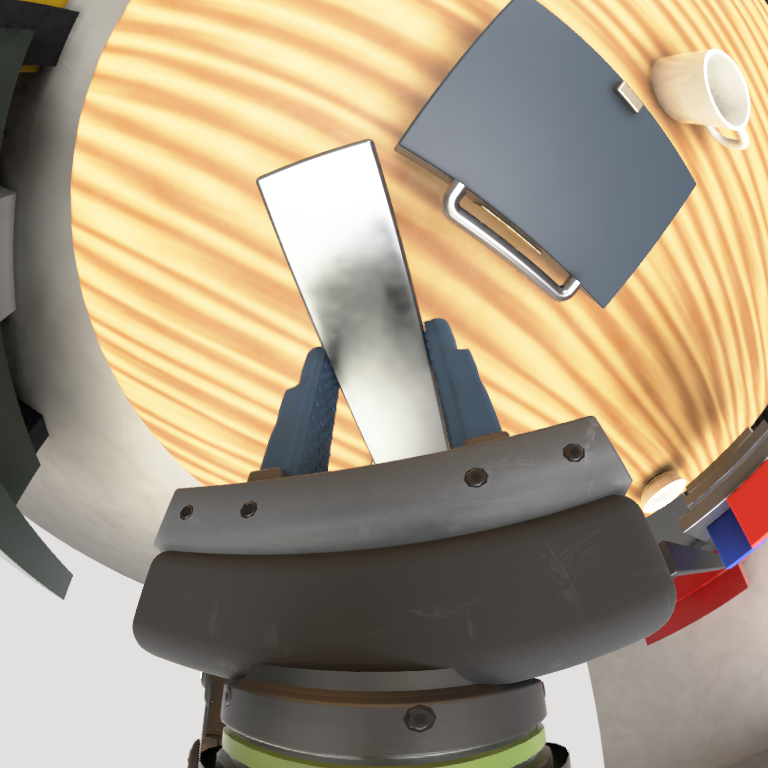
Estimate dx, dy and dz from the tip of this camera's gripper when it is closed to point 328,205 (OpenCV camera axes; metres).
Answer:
(-0.018, -0.047, -0.050)

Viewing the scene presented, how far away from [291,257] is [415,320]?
55 mm

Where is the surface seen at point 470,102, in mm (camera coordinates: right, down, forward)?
(51, -166, 143)

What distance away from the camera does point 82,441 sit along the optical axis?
1536 mm

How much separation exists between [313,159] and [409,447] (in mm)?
144

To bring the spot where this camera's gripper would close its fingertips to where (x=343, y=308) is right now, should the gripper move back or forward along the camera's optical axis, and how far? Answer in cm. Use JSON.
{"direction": "back", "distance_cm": 2.5}

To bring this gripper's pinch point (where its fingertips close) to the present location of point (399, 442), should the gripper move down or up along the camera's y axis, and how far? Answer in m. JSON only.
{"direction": "down", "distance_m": 0.047}

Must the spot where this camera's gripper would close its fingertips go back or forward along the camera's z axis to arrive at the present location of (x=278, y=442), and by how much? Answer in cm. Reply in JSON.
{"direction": "back", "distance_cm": 5.0}

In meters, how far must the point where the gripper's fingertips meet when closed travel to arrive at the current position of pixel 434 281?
0.16

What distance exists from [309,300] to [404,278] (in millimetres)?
38

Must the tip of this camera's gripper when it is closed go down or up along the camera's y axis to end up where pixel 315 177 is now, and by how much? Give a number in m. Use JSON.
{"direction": "up", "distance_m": 0.055}

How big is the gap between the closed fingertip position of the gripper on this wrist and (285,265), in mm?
171

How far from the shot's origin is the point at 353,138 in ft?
0.69

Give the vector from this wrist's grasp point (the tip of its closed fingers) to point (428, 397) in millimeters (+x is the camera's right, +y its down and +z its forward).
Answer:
(23, 22, 3)

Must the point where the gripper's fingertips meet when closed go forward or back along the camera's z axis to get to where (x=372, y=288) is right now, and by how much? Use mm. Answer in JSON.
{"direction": "back", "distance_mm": 30}

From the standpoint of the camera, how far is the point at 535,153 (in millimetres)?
160

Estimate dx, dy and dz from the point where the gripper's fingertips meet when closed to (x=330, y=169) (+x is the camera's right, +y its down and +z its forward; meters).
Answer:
(-0.016, -0.057, -0.058)

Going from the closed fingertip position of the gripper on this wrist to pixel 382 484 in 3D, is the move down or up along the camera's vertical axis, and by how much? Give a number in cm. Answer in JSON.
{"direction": "down", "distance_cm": 3.6}

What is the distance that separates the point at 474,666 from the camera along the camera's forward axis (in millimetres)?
34

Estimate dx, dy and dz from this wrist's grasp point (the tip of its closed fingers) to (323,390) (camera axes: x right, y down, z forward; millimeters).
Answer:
(-22, 18, -22)
